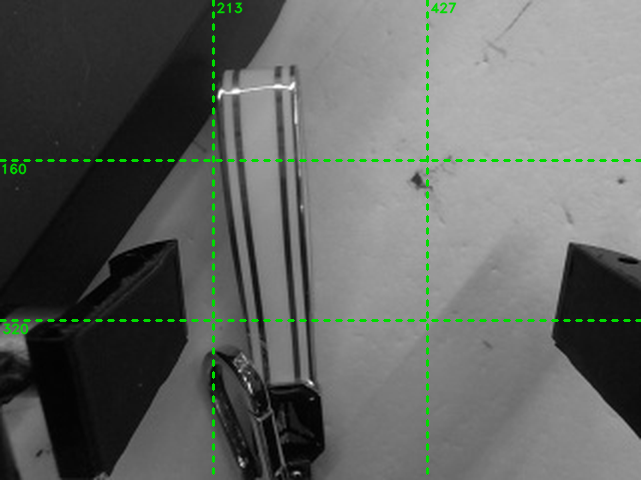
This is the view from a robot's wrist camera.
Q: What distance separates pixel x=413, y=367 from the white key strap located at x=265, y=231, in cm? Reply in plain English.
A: roughly 5.0 cm
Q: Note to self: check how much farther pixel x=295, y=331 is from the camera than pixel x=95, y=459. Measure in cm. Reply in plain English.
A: Close to 4.0 cm.
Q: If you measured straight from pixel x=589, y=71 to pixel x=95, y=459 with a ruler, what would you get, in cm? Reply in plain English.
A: It comes to 13.8 cm.
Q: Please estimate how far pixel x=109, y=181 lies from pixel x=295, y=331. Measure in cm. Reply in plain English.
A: Roughly 5.2 cm in a straight line.
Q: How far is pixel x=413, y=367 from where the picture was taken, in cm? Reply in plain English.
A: The depth is 10.9 cm.
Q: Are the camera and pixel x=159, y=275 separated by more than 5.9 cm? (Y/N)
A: Y
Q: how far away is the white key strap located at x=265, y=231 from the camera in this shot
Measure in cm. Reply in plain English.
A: Looks like 10.0 cm.
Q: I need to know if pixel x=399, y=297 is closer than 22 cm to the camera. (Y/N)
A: Y
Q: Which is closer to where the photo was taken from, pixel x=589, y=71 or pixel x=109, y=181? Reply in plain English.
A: Should be pixel x=109, y=181.
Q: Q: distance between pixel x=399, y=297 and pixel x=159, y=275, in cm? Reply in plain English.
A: It comes to 5.8 cm.
